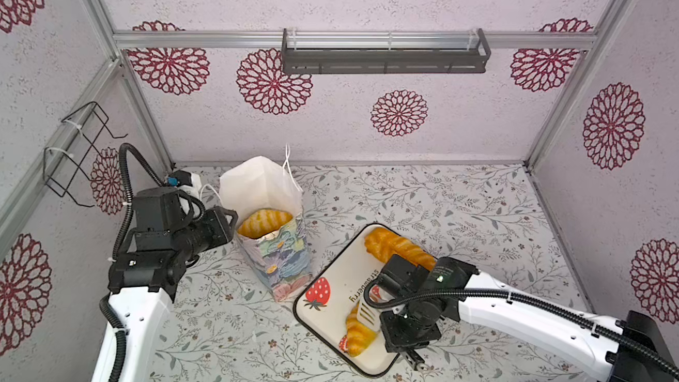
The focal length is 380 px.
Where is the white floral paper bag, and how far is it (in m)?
(268, 211), 0.945 m
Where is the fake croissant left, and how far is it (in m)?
(260, 220), 0.934 m
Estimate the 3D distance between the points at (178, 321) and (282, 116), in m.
0.628
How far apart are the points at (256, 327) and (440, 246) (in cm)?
52.3
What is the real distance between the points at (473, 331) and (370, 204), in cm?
43.8
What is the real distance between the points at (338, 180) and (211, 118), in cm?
42.6
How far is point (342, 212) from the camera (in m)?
1.127
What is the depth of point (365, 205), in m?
1.139
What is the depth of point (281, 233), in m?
0.773
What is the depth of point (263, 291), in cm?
96.0
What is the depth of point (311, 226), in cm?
108.9
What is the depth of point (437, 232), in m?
1.076
